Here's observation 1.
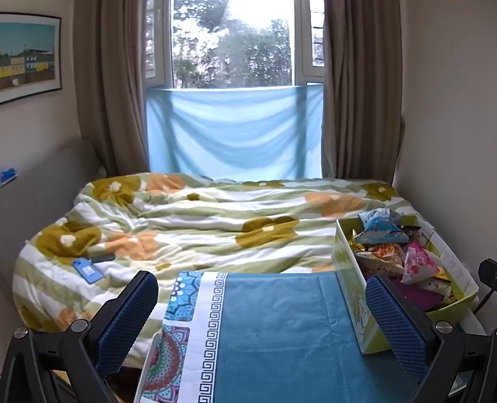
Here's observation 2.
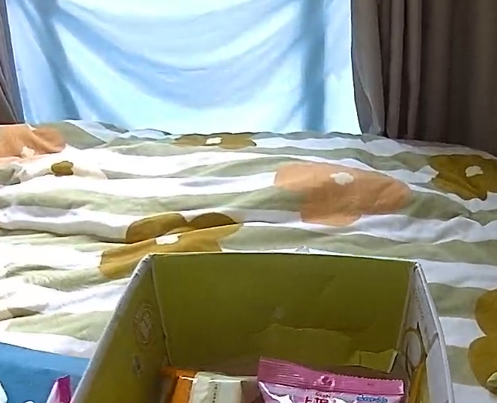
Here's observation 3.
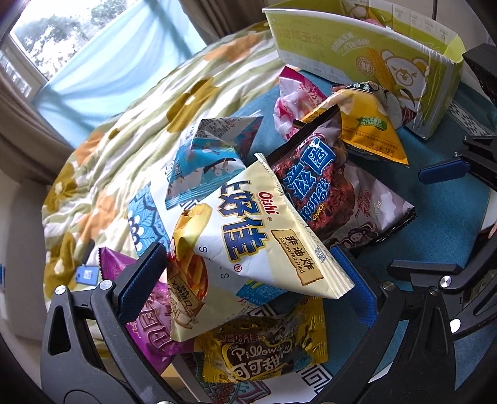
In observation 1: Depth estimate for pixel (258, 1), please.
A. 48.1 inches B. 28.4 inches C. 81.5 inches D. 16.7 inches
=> A
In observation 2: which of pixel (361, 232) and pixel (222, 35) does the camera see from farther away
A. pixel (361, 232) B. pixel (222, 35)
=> B
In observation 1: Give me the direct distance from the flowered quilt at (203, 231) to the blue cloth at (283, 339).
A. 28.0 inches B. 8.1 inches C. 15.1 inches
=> A
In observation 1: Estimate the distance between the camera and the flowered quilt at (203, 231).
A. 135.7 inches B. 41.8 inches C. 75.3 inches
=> B
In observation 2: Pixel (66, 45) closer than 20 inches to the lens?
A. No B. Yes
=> A
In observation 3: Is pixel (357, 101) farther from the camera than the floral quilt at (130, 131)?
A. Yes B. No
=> B
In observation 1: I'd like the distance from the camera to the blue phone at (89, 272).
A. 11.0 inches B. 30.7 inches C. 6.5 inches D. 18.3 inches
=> B
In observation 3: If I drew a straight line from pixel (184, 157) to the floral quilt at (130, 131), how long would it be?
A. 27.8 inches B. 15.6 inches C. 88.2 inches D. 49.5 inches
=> A
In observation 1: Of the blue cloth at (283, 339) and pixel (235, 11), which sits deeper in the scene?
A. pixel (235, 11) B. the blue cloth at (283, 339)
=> A
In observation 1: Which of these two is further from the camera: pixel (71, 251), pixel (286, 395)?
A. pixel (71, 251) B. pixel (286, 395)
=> A
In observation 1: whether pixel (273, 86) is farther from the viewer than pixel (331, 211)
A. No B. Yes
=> B
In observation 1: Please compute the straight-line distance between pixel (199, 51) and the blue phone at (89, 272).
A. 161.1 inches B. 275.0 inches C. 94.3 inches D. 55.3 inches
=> D
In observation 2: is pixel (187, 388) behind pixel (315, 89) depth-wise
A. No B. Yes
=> A
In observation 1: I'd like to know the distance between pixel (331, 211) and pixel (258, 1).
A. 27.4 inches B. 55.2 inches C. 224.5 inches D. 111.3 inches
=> B
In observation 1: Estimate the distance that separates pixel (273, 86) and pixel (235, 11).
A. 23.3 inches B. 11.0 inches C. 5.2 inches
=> A
